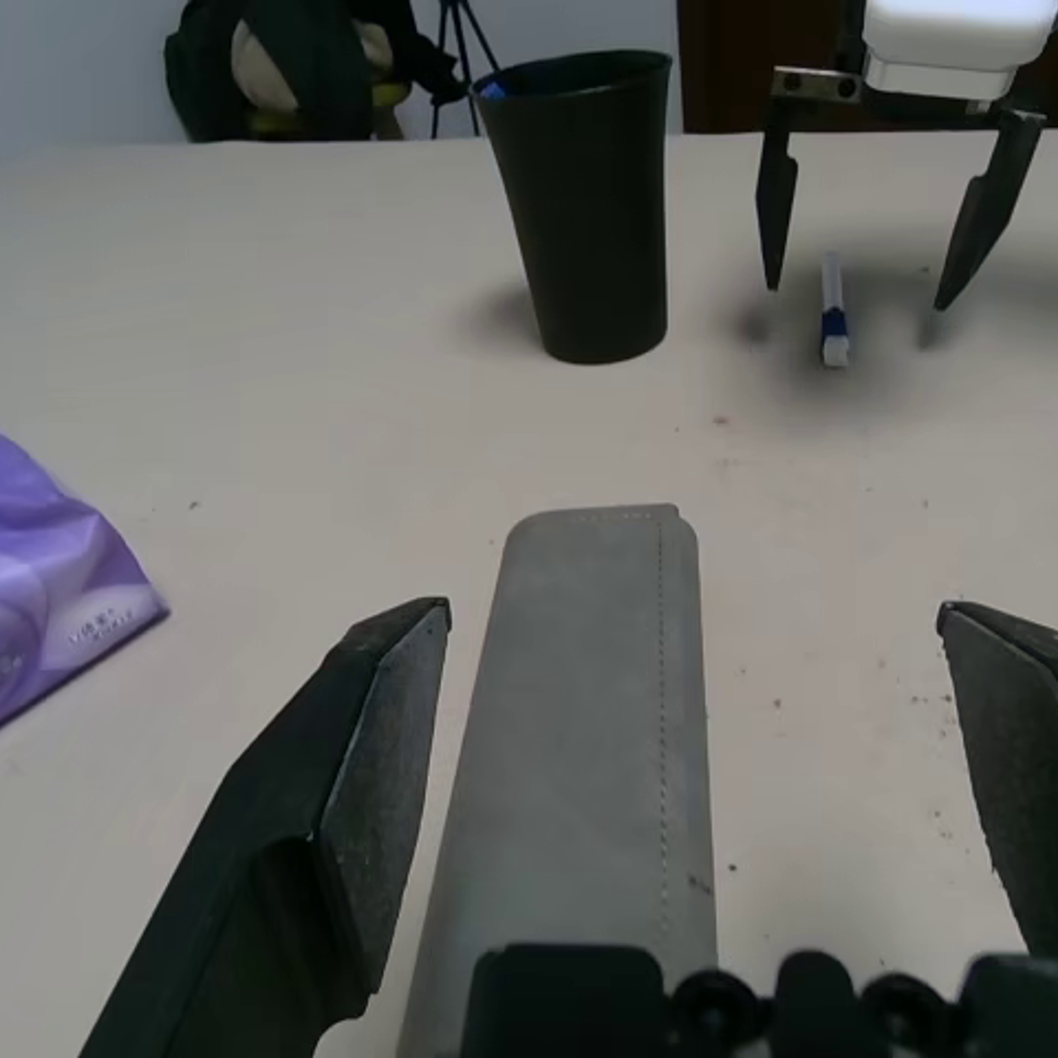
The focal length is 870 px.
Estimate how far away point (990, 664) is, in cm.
10.5
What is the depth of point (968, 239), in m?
0.316
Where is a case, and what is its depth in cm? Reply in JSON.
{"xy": [587, 728], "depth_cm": 19.6}
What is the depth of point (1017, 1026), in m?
0.055
